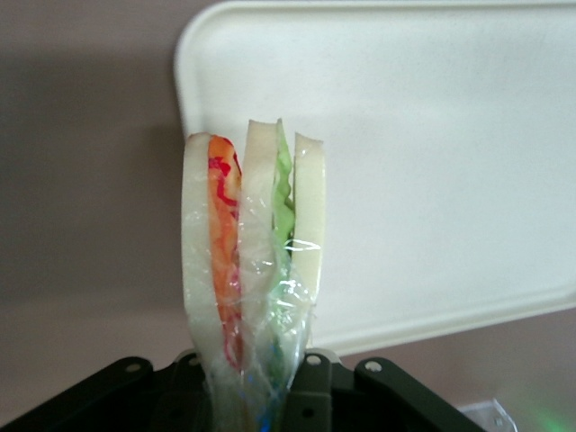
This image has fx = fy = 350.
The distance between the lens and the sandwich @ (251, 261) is 11 cm.
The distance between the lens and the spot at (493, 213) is 28 cm.
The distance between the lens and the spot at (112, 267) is 23 cm.
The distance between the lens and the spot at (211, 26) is 18 cm.
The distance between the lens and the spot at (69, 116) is 19 cm.
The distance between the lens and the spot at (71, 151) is 20 cm.
